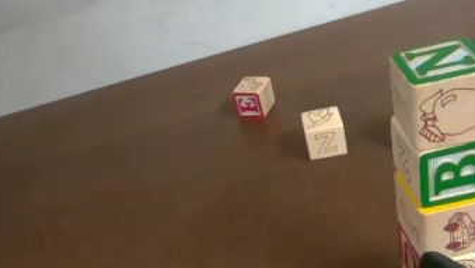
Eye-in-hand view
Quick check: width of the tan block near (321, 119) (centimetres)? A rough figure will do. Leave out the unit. 3
